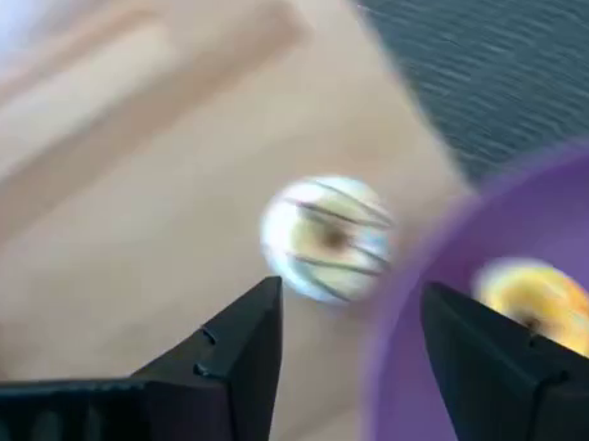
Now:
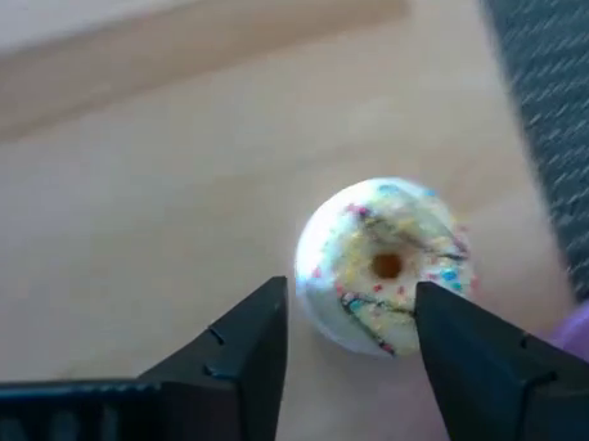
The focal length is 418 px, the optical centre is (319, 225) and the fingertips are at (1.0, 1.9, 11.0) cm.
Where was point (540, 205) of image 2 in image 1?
[435, 140]
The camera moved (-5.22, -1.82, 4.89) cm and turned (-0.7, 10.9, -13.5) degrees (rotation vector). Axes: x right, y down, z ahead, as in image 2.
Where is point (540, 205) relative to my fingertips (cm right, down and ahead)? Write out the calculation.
In image 1: (435, 140)
Lens distortion: small
Corrected for the turn = (435, 140) rotated by (0.7, -10.9, 13.5) degrees = (370, 157)
Disparity in x = 370 - 540 = -170 px
Pixels from centre = 370 - 319 = 51 px
Depth = (focal length · move right - pixels from centre · move ahead) / disparity = (418 · (-5.22) - 51 · 4.89) / (-170) = (-2181.96 - 249.39) / (-170) = -2431.35 / (-170) = 14.3 cm
Right of the camera = (x - centre x) · depth / focal length = (540 - 319) · 14.3 / 418 = 7.6 cm
Down from the camera = (y - centre y) · depth / focal length = (205 - 225) · 14.3 / 418 = -0.7 cm
Offset = (right, down, depth) - fingertips = (7.6, -0.7, 14.3) - (1.0, 1.9, 11.0) = (6.6, -2.6, 3.3) cm
Is that point where the fingertips would close? no
